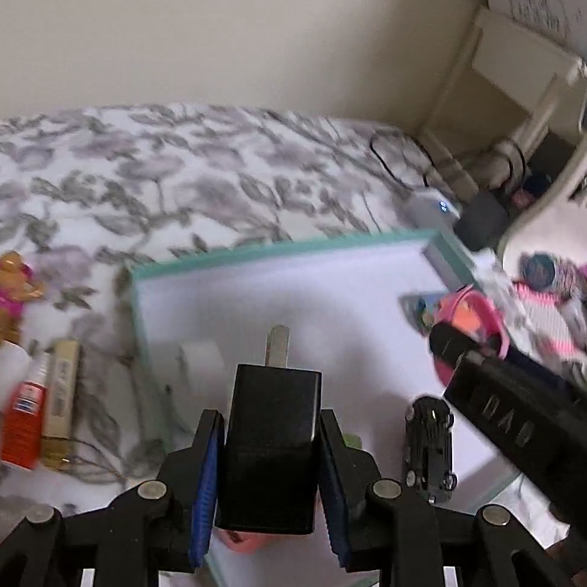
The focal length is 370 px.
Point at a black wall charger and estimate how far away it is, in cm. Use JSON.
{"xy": [270, 449], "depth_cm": 10.2}
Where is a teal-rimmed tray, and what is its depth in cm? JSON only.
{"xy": [145, 298], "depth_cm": 25.7}
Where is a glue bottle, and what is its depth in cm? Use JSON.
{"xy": [25, 425], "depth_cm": 17.7}
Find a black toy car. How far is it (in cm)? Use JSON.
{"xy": [431, 449], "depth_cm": 21.2}
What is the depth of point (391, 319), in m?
0.296
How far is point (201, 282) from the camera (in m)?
0.271
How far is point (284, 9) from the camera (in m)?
0.363
